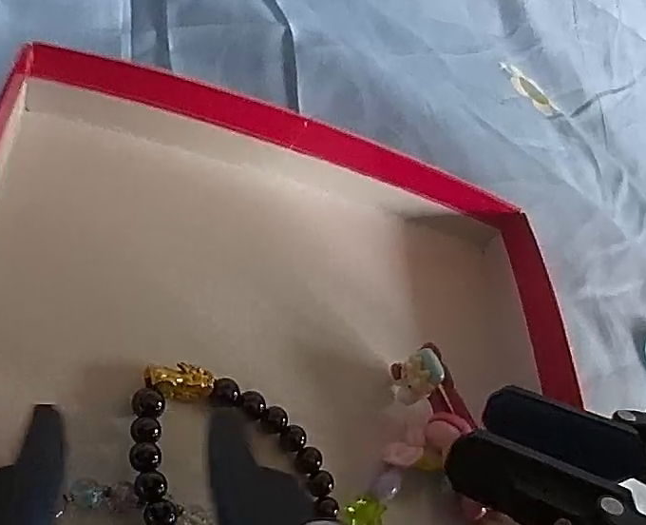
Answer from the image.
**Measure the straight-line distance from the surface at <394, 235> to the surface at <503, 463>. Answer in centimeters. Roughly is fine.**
11 centimeters.

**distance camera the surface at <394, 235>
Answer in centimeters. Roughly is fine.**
23 centimeters.

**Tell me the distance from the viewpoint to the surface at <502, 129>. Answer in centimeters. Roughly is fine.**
31 centimeters.

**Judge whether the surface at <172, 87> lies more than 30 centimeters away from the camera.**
No.

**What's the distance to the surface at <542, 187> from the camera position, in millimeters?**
288 millimeters.

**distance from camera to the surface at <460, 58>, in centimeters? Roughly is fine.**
33 centimeters.

